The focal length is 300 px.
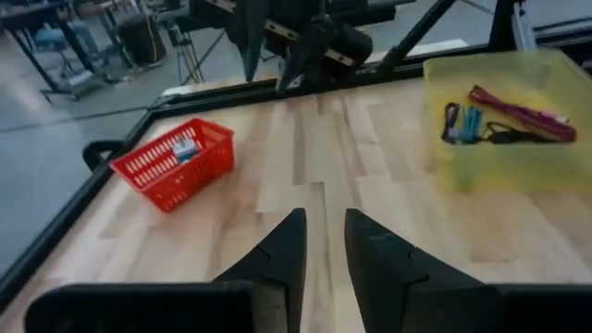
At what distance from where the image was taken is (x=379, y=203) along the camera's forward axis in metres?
0.382

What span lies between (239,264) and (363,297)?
3.8cm

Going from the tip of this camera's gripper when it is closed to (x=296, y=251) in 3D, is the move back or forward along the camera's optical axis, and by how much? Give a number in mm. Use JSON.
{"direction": "back", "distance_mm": 38}

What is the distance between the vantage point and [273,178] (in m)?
0.459

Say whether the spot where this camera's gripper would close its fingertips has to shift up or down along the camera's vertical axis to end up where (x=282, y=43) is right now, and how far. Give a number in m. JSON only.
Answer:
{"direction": "up", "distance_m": 0.153}

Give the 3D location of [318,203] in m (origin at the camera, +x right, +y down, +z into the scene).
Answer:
(0.027, 0.046, 0.400)

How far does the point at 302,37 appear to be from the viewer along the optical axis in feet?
1.010

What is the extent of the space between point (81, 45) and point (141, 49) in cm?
60.4

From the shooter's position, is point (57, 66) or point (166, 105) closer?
point (166, 105)

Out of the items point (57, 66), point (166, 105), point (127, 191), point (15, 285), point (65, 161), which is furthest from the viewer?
point (57, 66)

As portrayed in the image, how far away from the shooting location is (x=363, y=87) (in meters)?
0.635

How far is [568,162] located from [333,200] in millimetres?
260

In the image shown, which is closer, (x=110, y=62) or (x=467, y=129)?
(x=467, y=129)

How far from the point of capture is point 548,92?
464mm

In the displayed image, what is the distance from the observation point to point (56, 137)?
9.049ft

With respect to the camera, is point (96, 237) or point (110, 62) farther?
point (110, 62)

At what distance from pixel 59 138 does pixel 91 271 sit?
10.108ft

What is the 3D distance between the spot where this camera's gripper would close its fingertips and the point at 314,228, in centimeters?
26.4

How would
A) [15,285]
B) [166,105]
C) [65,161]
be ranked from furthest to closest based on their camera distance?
[65,161], [166,105], [15,285]

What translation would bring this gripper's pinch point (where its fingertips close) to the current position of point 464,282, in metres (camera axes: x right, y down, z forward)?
(0.022, 0.003, -0.052)

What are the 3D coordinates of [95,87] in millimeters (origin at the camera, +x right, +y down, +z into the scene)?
(-2483, -1004, 3628)

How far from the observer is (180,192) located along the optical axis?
420 mm

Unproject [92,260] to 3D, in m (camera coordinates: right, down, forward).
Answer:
(-0.269, 0.119, 0.387)

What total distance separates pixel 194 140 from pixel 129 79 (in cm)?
375.6

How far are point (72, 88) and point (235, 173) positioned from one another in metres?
3.880

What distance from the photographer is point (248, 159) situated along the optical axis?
0.506 m

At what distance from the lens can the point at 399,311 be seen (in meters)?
0.061
